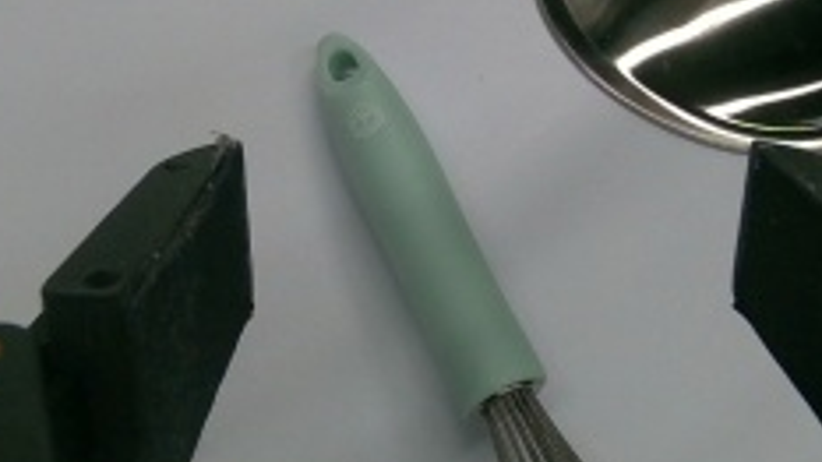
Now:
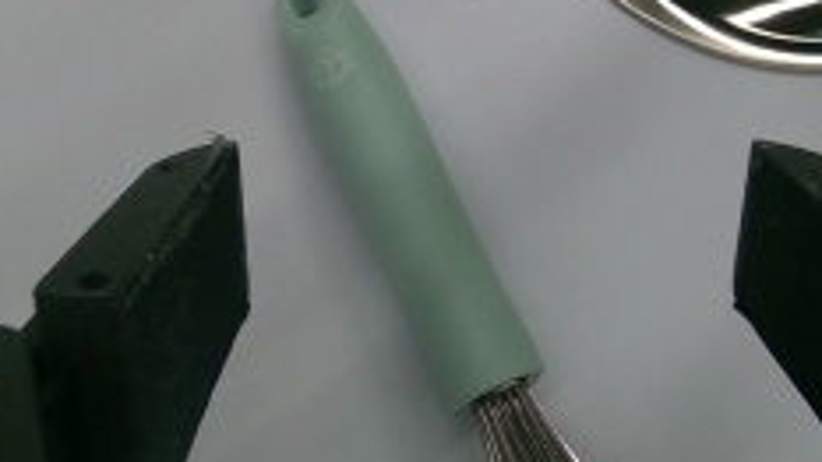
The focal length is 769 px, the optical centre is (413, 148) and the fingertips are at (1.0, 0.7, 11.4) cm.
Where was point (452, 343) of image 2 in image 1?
[459, 351]
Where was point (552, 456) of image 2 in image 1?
[554, 453]
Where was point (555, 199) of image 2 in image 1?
[553, 246]
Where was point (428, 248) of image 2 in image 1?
[444, 270]
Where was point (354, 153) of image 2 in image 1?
[382, 191]
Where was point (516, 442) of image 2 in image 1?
[521, 440]
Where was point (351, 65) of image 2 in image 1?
[382, 119]
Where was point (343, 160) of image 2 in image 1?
[371, 197]
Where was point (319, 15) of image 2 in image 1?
[354, 79]
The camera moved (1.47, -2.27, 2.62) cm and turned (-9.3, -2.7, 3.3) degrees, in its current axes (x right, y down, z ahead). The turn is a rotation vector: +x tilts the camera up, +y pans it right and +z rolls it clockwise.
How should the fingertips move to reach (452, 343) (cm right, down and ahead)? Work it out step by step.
In image 1: (459, 351)
Lens distortion: small
Without the rotation = (459, 351) rotated by (9.3, 2.7, -3.3) degrees = (502, 219)
Parallax in y = 219 - 343 = -124 px
Pixels from centre = 219 - 148 = 71 px
Depth = (focal length * move down - pixels from centre * move ahead) / parallax = (769 * (-2.27) - 71 * 2.62) / (-124) = (-1745.63 - 186.02) / (-124) = -1931.65 / (-124) = 15.6 cm
Right of the camera = (x - centre x) * depth / focal length = (452 - 413) * 15.6 / 769 = 0.8 cm
Down from the camera = (y - centre y) * depth / focal length = (343 - 148) * 15.6 / 769 = 4.0 cm
Offset = (right, down, depth) - fingertips = (0.8, 4.0, 15.6) - (1.0, 0.7, 11.4) = (-0.2, 3.3, 4.2) cm
If I closed now, would that point be between the fingertips? no
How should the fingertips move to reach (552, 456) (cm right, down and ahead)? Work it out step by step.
In image 1: (554, 453)
Lens distortion: small
Without the rotation = (554, 453) rotated by (9.3, 2.7, -3.3) degrees = (597, 309)
Parallax in y = 309 - 456 = -147 px
Pixels from centre = 309 - 148 = 161 px
Depth = (focal length * move down - pixels from centre * move ahead) / parallax = (769 * (-2.27) - 161 * 2.62) / (-147) = (-1745.63 - 421.82) / (-147) = -2167.45 / (-147) = 14.7 cm
Right of the camera = (x - centre x) * depth / focal length = (552 - 413) * 14.7 / 769 = 2.7 cm
Down from the camera = (y - centre y) * depth / focal length = (456 - 148) * 14.7 / 769 = 5.9 cm
Offset = (right, down, depth) - fingertips = (2.7, 5.9, 14.7) - (1.0, 0.7, 11.4) = (1.7, 5.2, 3.3) cm
If I closed now, would that point be between the fingertips? no
